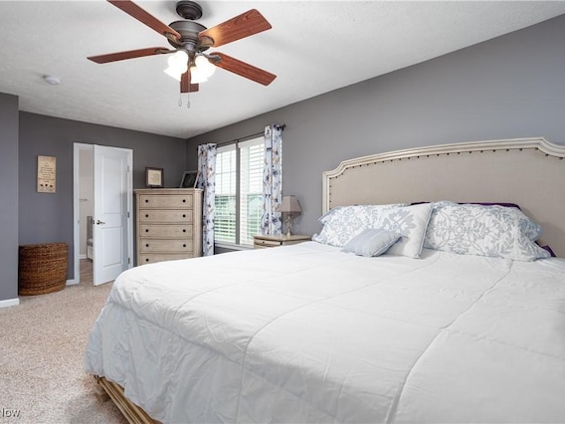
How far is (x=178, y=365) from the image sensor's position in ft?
3.77

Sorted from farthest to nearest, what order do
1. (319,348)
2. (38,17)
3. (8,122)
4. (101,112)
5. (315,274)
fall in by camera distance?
(101,112), (8,122), (38,17), (315,274), (319,348)

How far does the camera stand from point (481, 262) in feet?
6.12

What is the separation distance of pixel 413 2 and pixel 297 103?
1995mm

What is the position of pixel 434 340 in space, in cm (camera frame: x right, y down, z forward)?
(40, 34, 81)

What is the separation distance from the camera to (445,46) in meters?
2.58

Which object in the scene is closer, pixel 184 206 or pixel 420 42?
pixel 420 42

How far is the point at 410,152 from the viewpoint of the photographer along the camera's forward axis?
2846mm

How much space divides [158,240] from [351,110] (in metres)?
3.49

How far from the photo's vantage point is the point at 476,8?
2.11 m

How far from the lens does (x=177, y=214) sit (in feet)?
16.3

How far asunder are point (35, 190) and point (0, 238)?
3.54 ft

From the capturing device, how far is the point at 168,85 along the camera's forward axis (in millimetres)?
3363

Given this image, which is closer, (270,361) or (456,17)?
(270,361)

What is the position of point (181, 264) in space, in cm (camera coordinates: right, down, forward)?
(-61, 32, 187)

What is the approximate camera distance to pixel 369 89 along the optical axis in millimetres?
3235

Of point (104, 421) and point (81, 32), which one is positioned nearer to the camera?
point (104, 421)

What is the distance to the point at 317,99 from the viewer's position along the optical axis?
3.72 metres

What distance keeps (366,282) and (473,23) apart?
2161mm

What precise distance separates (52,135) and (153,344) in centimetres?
459

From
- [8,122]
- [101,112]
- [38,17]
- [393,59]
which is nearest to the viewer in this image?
[38,17]

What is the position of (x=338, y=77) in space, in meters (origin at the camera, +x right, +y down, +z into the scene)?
(0.58, -1.39, 3.18)

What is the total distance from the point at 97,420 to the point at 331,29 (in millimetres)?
2941
